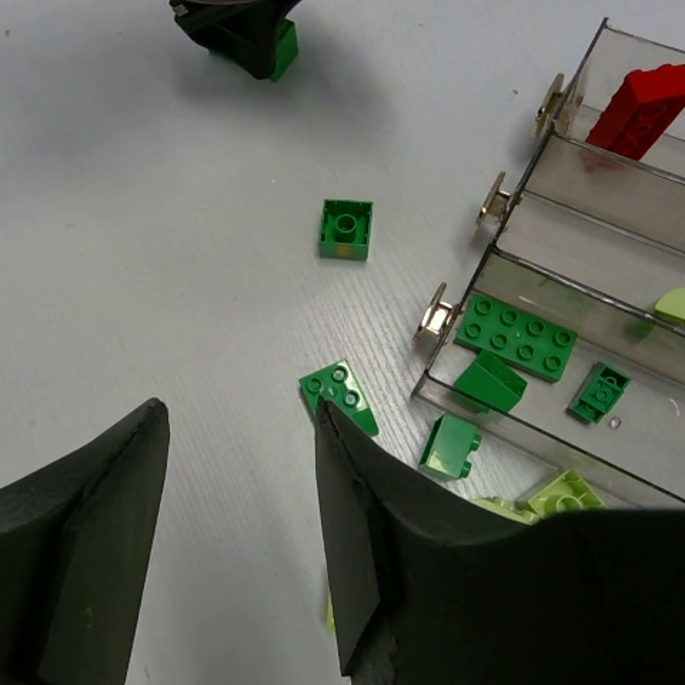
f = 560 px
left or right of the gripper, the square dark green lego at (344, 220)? Right
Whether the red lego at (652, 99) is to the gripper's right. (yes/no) Yes
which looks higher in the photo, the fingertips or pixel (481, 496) The fingertips
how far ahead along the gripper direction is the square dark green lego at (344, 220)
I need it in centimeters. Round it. 21 cm
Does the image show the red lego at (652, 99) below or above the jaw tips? Above
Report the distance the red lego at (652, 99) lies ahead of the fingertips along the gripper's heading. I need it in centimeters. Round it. 22 cm
